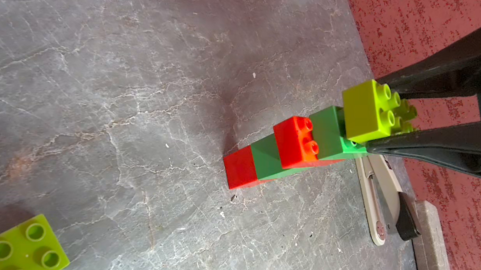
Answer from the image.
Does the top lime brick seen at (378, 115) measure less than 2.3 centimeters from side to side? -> No.
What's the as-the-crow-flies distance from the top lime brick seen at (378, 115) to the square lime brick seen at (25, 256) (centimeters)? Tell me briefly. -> Around 21.4 centimeters, point to point.
